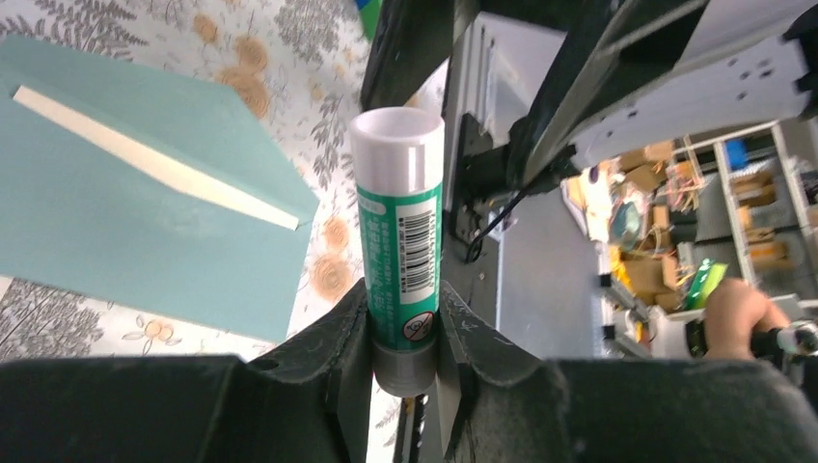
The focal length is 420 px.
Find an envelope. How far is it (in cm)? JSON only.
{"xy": [160, 203], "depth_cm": 27.6}
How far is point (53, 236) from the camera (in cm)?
23.1
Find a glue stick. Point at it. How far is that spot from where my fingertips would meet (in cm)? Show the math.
Where the fingertips would meet: pixel (404, 288), depth ≈ 14.9 cm
Glue stick: pixel (395, 139), depth ≈ 8.0 cm
Ahead = object depth − fingertip depth = 8.0 − 14.9 = -6.9 cm
Right of the fingertips ≈ -0.1 cm
Down from the fingertips ≈ -3.7 cm
Straight-line distance = √(ahead² + right² + down²) = √((-6.9)² + (-0.1)² + (-3.7)²) = 7.8 cm
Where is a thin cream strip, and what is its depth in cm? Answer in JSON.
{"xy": [191, 182], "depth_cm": 29.4}
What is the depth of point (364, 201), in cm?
9.0
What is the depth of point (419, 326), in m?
0.109
